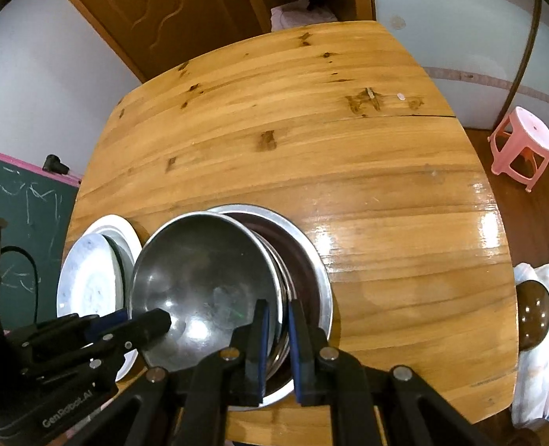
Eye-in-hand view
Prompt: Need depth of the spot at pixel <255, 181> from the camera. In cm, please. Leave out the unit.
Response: 24.9

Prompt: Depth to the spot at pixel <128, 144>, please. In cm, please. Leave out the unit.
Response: 37.1

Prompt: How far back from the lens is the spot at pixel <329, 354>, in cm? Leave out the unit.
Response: 7.5

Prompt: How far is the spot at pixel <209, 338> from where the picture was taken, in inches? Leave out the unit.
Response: 5.2

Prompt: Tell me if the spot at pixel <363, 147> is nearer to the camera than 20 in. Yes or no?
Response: yes

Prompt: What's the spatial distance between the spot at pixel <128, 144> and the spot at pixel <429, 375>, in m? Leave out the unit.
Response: 0.533

